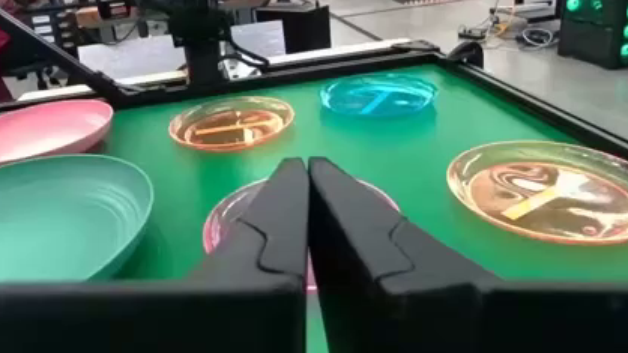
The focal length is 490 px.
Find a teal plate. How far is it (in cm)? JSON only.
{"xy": [41, 220], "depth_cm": 47.6}
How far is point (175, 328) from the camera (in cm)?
3.5
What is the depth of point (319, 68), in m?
0.804
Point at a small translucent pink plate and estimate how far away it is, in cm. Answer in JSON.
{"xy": [226, 206], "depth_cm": 44.2}
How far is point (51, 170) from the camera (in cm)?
52.5
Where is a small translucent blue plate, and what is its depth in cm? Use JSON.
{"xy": [385, 95], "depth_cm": 66.3}
